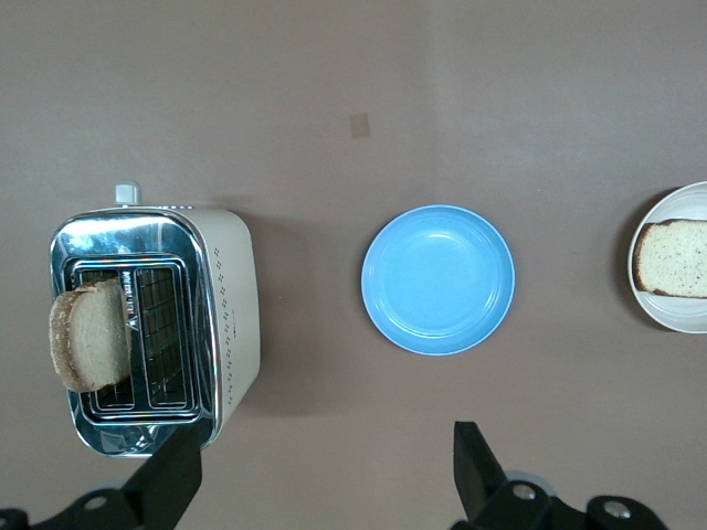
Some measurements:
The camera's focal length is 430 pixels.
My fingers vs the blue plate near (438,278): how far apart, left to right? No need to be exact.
The sideways correction needed to align the end effector with the blue plate is 12 centimetres to the right.

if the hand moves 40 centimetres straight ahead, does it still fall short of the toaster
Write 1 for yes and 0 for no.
0

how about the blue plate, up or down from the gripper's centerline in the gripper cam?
From the wrist cam's viewpoint, getting the tool on the blue plate means going up.

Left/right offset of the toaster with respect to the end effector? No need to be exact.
The sideways correction needed to align the end effector with the toaster is 15 centimetres to the left.

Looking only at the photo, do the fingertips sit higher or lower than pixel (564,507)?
The fingertips are higher in the photo.

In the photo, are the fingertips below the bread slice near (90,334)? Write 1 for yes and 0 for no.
1.

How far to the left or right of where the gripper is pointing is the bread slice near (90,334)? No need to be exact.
The side offset from the fingertips to the bread slice near (90,334) works out to 23 centimetres to the left.

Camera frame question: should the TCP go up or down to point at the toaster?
In my own camera frame, to point at the toaster I have to go up.

